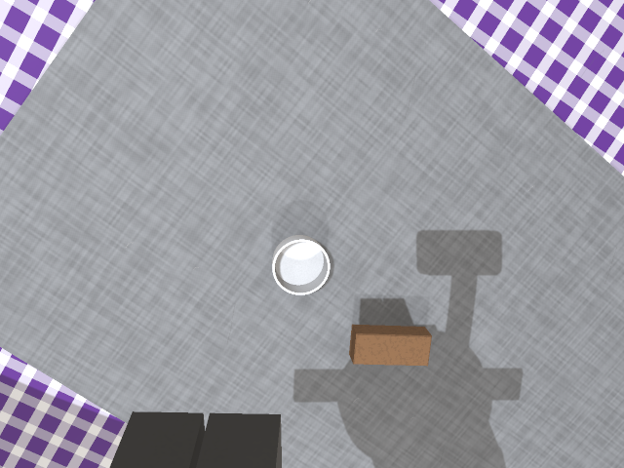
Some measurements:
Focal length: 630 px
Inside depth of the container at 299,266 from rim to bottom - 0.6 in
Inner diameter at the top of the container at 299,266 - 1.3 in
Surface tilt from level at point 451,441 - 0 degrees
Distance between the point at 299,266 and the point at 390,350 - 3.2 in
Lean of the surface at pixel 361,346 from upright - 88 degrees
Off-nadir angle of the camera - 15 degrees
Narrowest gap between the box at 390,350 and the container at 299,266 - 1.6 in
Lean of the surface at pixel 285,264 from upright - 90 degrees
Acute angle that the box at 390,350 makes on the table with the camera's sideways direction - 4 degrees
